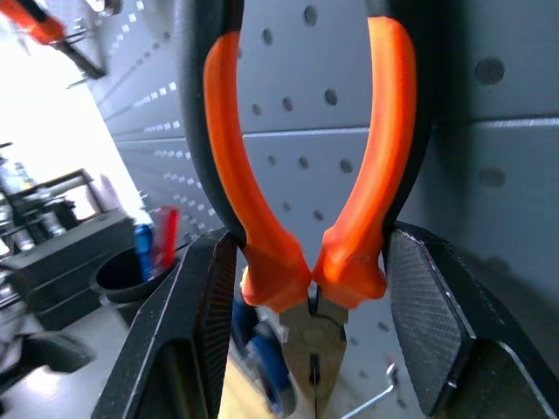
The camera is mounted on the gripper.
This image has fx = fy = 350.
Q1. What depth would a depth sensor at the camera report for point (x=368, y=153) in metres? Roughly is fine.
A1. About 0.08 m from the camera.

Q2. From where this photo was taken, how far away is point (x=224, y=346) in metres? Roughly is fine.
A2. The camera is 0.08 m from point (x=224, y=346).

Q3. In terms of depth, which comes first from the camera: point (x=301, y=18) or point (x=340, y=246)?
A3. The closer one is point (x=340, y=246).

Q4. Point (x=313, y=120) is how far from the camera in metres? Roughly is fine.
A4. 0.13 m from the camera.

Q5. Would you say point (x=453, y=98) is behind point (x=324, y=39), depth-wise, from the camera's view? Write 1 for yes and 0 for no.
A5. 0

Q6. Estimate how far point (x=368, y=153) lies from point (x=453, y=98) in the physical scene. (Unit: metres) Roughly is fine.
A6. I get 0.03 m.

